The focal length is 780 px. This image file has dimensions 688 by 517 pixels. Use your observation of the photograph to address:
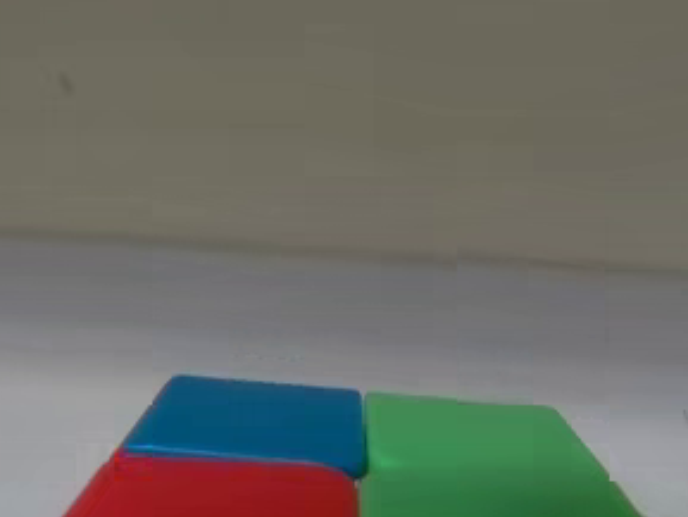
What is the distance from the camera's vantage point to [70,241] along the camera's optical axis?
0.236m

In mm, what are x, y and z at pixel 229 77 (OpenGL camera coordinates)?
(-31, 48, -210)

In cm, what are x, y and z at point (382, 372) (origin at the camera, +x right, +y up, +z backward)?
(1.0, -2.9, -20.0)

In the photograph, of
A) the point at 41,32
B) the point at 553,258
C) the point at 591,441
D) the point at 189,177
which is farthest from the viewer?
the point at 553,258

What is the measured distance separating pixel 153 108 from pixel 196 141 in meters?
0.015

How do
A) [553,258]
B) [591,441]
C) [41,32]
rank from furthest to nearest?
[553,258] → [41,32] → [591,441]

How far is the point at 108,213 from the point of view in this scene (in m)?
0.230

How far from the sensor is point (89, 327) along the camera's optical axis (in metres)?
0.204

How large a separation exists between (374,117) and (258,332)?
0.221 ft

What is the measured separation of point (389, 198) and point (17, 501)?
0.425ft

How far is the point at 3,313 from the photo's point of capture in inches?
8.08

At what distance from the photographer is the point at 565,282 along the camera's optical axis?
0.793 feet

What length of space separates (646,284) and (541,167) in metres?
0.051

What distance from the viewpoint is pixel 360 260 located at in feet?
0.791

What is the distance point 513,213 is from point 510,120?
2.9 centimetres

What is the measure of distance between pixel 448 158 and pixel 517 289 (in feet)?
0.146

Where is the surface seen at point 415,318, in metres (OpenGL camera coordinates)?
(0.020, -0.017, -0.219)

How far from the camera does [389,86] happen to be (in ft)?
0.706

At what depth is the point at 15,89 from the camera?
0.210 meters

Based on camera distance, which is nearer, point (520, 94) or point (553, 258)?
point (520, 94)

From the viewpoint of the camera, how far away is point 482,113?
0.222m

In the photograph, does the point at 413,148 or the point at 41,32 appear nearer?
the point at 41,32
